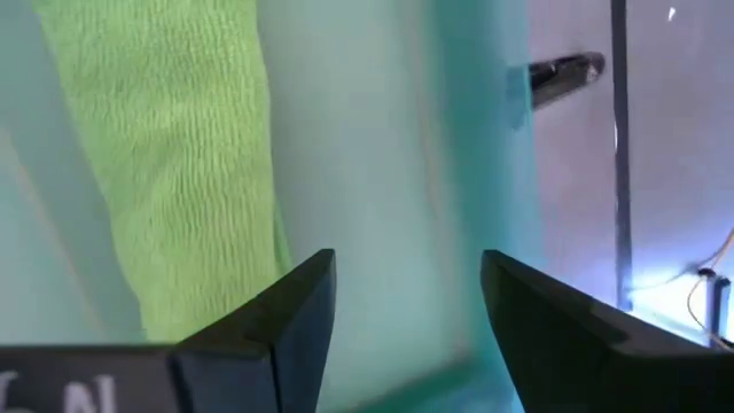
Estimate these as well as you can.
Is a left pan the correct fix for the lime-green towel near (162, 67) being off-centre?
yes

Would lifting the lime-green towel near (162, 67) straight up in the picture leave it on the left side of the image?
yes

